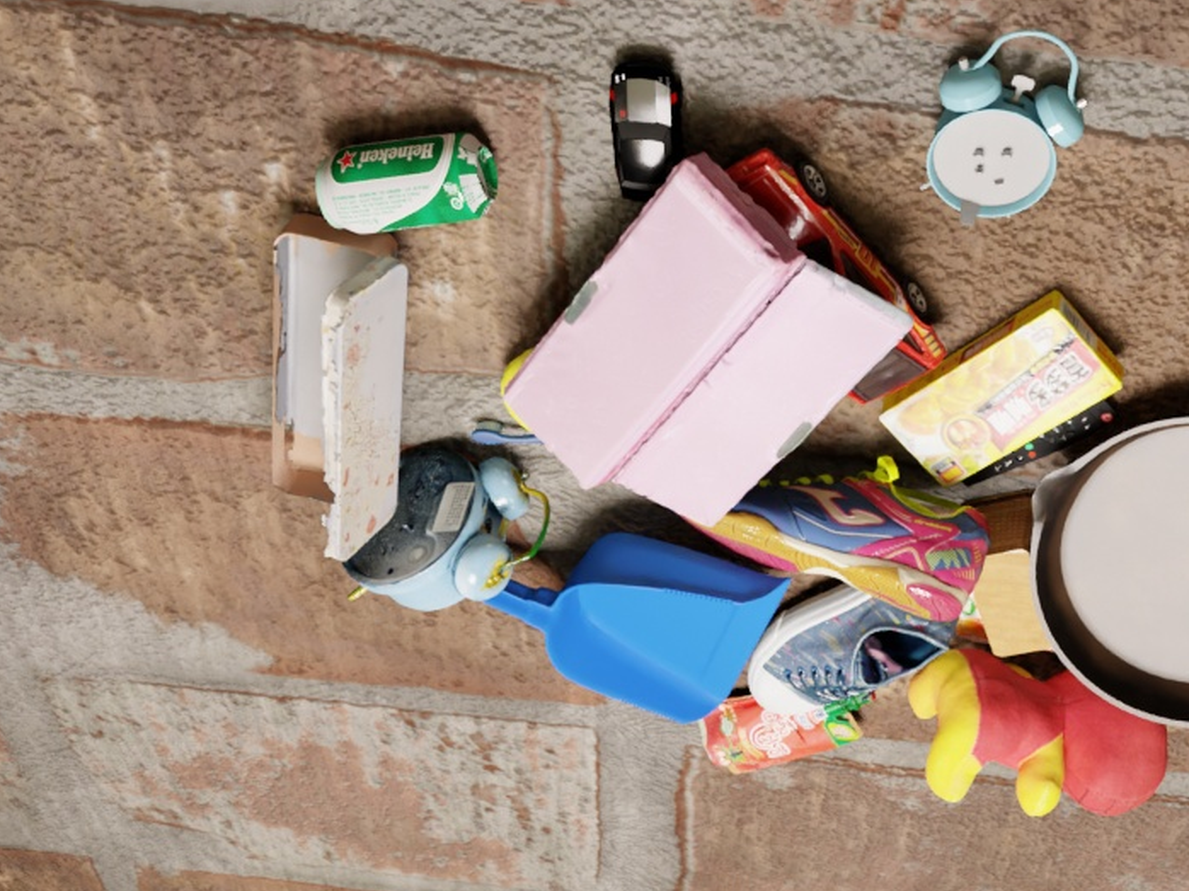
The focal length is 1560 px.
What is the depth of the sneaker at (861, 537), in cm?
111.2
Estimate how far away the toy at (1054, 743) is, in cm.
122.3
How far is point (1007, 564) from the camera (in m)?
1.113
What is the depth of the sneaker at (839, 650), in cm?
120.1
